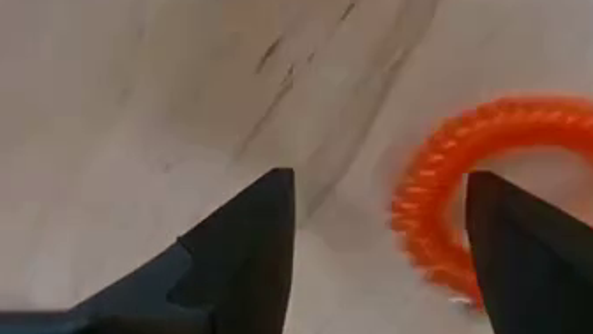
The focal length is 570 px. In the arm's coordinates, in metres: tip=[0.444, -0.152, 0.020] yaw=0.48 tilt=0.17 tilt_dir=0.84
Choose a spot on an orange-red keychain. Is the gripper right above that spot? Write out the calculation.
Orange-red keychain: pixel (427, 241)
Where the gripper would land: (381, 181)
Error right in the picture ≈ 0.009 m
Error up in the picture ≈ -0.013 m
Picture right, in the arm's axes = (cos(yaw), sin(yaw)) = (cos(0.48), sin(0.48)) = (0.887, 0.462)
Picture up, in the arm's axes = (-sin(yaw), cos(yaw)) = (-0.462, 0.887)
Move = error right * picture right + error up * picture up = 0.009 * (0.887, 0.462) + (-0.013) * (-0.462, 0.887) = (0.014, -0.007) m
New position = tip + move = (0.444, -0.152) + (0.014, -0.007) = (0.458, -0.159) m
Length of the move = sqrt(0.014^2 + (-0.007)^2) = 0.016 m
Lined up (within 0.02 m)? 0.016 < 0.02, so yes
